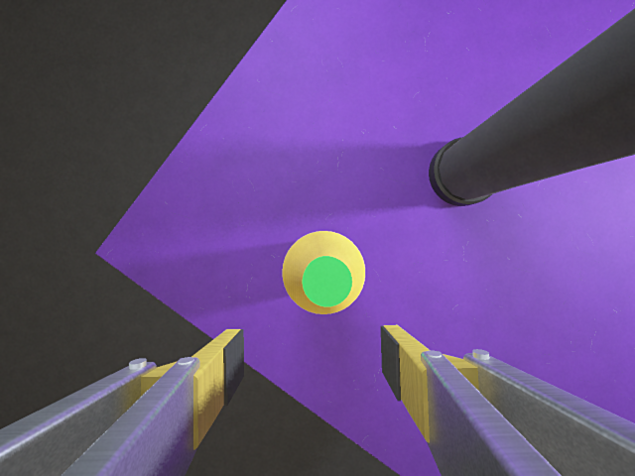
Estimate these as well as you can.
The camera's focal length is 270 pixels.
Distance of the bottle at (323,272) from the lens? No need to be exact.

16cm

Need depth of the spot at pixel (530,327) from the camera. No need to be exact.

36cm

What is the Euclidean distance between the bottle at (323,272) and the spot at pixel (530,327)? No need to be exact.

36cm

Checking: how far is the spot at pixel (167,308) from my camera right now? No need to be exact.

117cm

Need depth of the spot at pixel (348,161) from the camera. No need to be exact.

37cm

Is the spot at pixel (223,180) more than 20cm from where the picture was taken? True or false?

true

